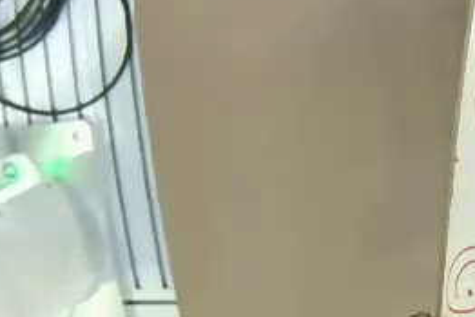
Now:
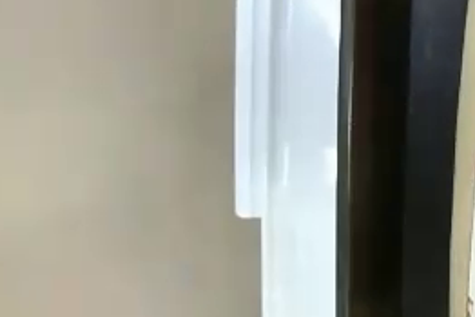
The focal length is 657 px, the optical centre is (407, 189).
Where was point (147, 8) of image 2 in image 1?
out of view
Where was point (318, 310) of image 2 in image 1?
out of view
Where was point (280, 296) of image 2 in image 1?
out of view
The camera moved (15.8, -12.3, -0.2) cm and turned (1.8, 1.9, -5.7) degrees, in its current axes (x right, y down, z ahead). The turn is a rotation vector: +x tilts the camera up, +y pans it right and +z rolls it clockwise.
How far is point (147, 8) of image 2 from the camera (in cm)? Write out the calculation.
In image 1: out of view, so can't triangulate
Depth ≈ 37.1 cm
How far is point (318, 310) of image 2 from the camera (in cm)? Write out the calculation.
In image 1: out of view, so can't triangulate
Depth ≈ 42.2 cm
